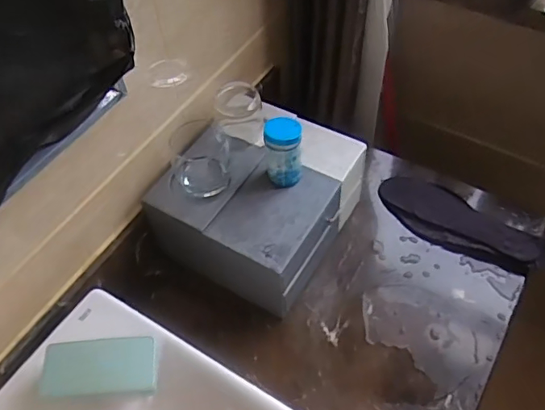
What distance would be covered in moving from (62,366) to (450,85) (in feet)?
3.02

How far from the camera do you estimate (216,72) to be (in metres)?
0.80

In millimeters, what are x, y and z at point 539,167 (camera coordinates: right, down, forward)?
(590, -83, 1152)

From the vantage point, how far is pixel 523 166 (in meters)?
1.17

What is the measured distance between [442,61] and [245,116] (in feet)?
1.69

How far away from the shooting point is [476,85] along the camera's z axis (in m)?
1.07

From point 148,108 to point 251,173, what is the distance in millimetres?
166

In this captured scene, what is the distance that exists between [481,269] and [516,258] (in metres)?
0.05

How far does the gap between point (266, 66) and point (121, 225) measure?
1.306 ft

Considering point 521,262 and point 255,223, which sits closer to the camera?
point 255,223

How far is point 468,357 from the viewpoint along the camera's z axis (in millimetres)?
690

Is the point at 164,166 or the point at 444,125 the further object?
the point at 444,125

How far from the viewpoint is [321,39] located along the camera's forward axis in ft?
3.03

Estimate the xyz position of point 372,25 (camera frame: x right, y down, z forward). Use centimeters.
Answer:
(16.6, -29.8, 86.5)

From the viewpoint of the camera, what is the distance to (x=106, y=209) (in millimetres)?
693

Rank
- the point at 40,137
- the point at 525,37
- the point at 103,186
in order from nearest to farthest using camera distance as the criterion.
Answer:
the point at 40,137, the point at 103,186, the point at 525,37

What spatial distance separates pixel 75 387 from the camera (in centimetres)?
52.9

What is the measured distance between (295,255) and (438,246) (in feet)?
0.84

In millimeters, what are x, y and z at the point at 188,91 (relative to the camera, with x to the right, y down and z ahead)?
(-122, -165, 758)

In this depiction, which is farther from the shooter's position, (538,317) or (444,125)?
(538,317)

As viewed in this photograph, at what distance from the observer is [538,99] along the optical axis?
3.352 feet

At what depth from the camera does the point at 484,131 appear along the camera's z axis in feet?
3.81

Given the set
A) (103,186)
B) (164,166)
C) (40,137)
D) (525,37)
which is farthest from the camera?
(525,37)
